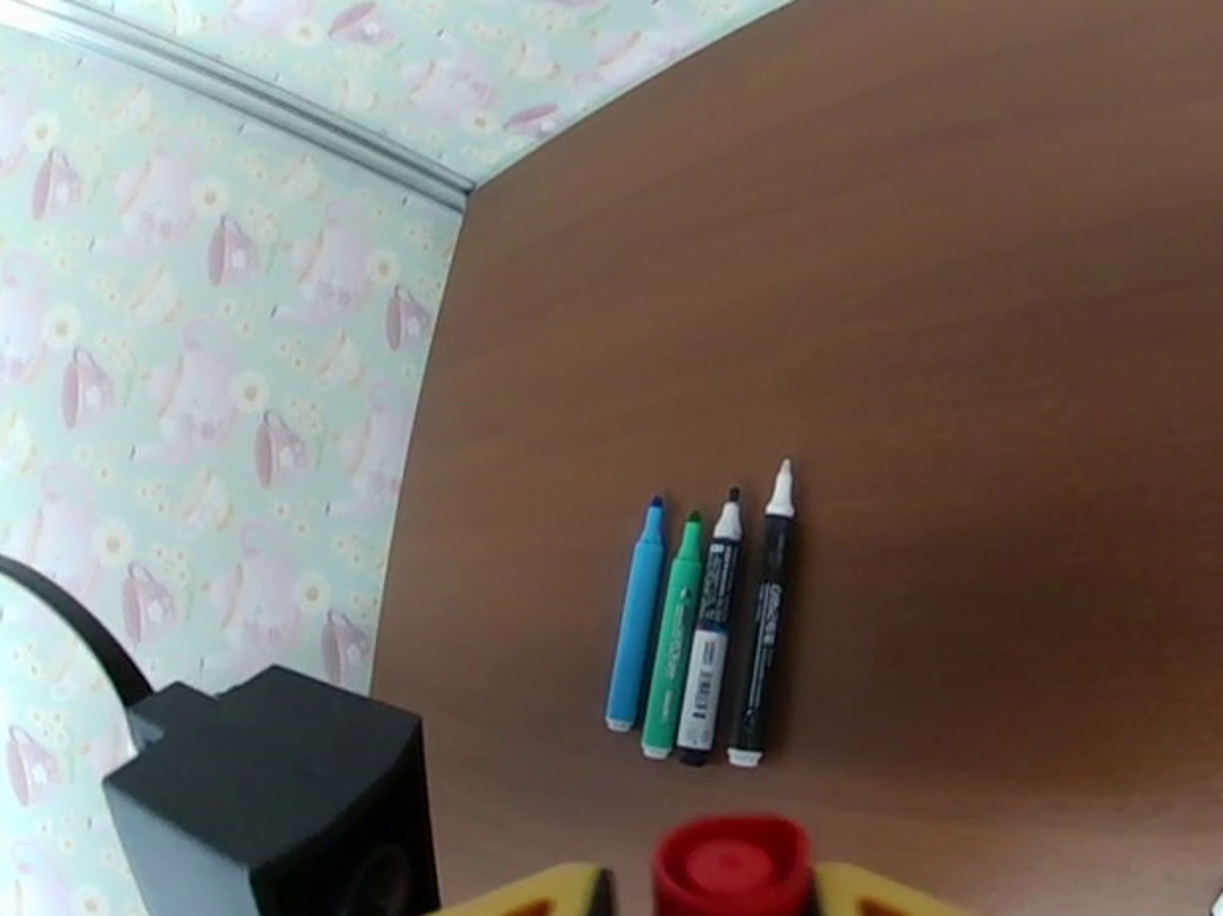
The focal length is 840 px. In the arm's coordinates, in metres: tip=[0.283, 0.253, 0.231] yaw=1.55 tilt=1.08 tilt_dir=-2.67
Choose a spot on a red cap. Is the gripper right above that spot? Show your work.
Red cap: at (731, 875)
Spot straight below the gripper: (742, 884)
Offset right in the image ~ 0.009 m
Offset up in the image ~ 0.002 m
Image right, in the arm's axes = (cos(yaw), sin(yaw)) = (cos(1.55), sin(1.55)) = (0.021, 1.000)
Image up, in the arm's axes = (-sin(yaw), cos(yaw)) = (-1.000, 0.021)
Move = offset right * image right + offset up * image up = 0.009 * (0.021, 1.000) + 0.002 * (-1.000, 0.021) = (-0.002, 0.009) m
Target = tip + move = (0.283, 0.253) + (-0.002, 0.009) = (0.281, 0.262) m
Length of the move = sqrt((-0.002)**2 + 0.009**2) = 0.009 m
Lined up (within 0.02 m)? 0.009 < 0.02, so yes
